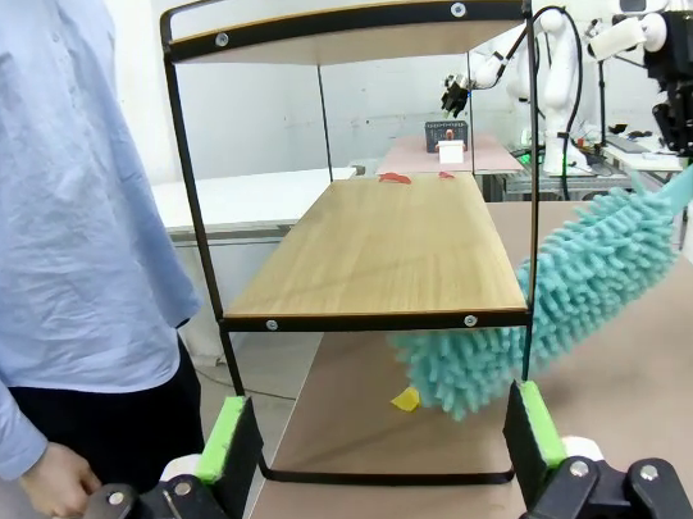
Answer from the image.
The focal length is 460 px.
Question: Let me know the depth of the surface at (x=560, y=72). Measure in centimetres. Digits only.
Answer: 164.4

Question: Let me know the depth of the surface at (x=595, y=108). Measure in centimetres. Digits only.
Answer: 254.7

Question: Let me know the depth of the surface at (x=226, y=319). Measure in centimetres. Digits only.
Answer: 30.4

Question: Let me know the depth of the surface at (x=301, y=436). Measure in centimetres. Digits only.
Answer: 41.1

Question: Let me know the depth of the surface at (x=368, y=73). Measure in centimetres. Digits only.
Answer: 337.5

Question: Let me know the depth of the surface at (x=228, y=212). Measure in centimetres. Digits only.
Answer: 122.0

